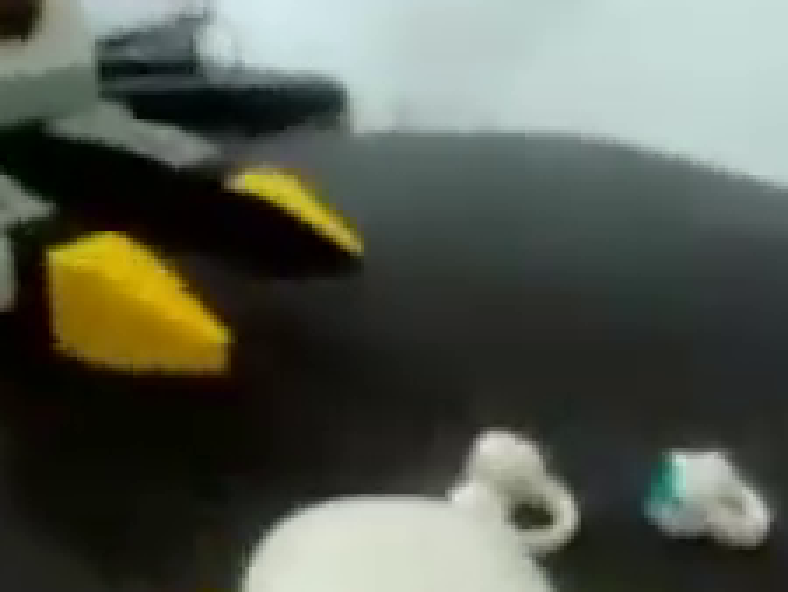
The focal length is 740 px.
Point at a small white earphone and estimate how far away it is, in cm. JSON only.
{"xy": [509, 481], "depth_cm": 15.6}
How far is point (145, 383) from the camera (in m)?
0.210
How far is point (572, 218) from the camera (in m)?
0.432
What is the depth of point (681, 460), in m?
0.156
